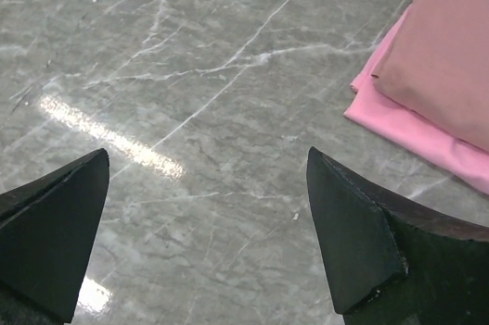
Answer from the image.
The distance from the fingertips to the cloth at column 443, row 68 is 32.7 cm.
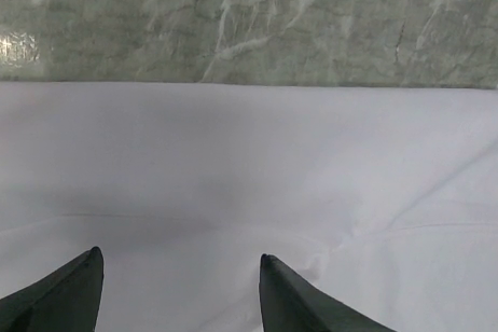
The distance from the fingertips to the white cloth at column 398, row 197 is 17.9 cm.
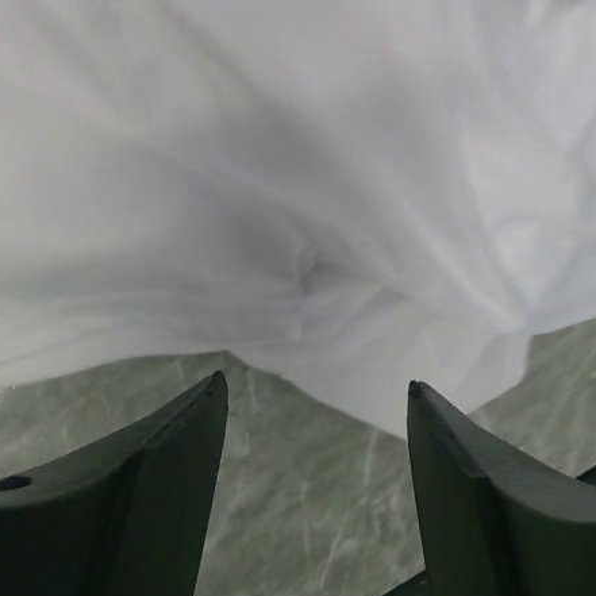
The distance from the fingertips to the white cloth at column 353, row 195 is 11.5 cm.
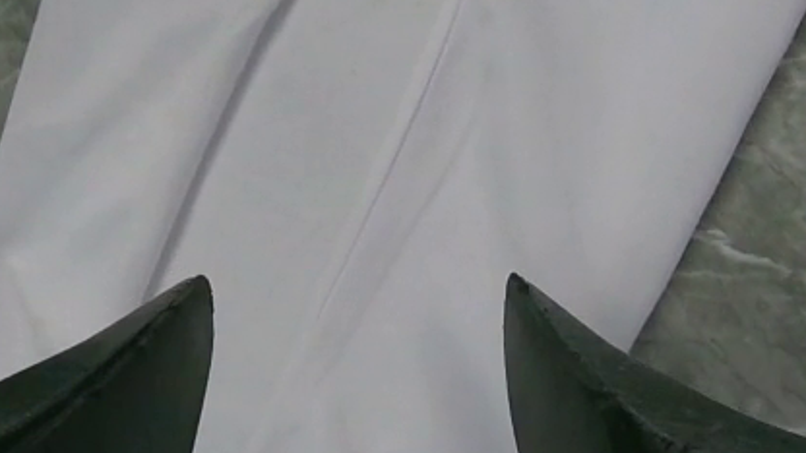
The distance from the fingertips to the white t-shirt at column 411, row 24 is 11.9 cm.
